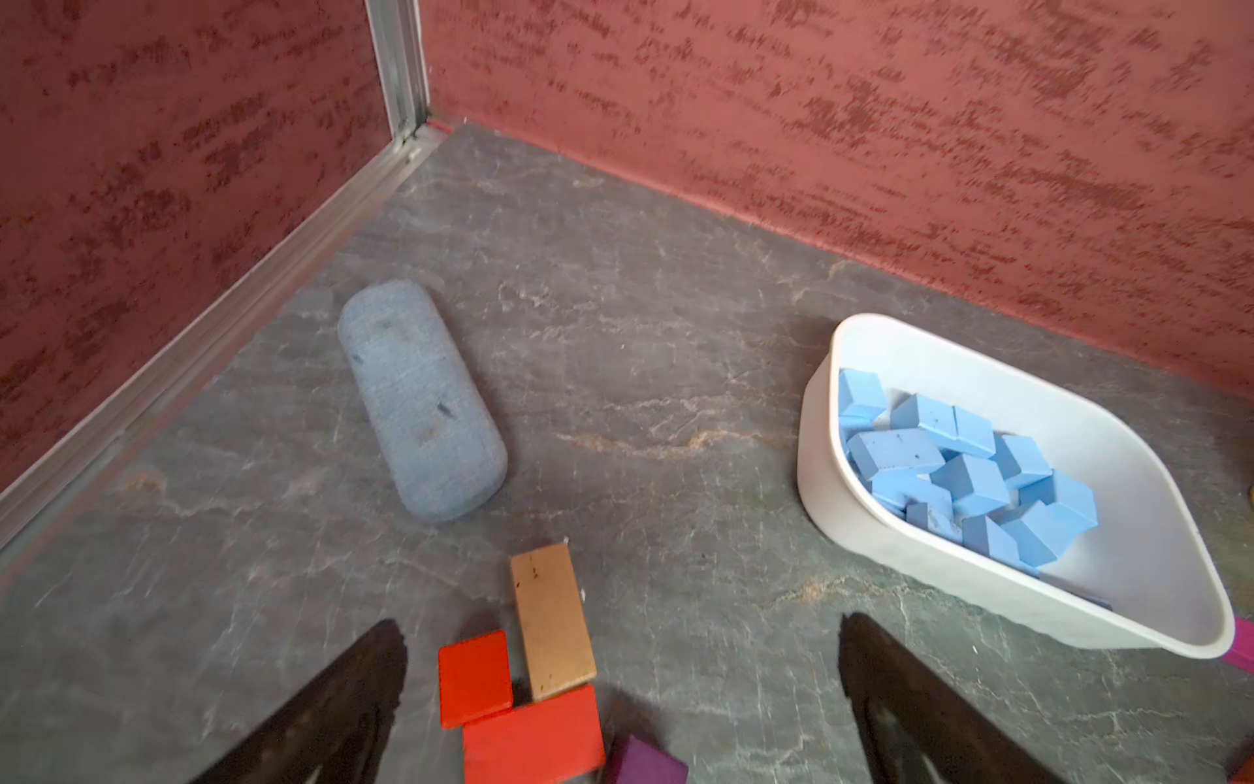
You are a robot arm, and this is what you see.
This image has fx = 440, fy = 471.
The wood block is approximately 3.0 centimetres in width.
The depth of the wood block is 20.8 centimetres.
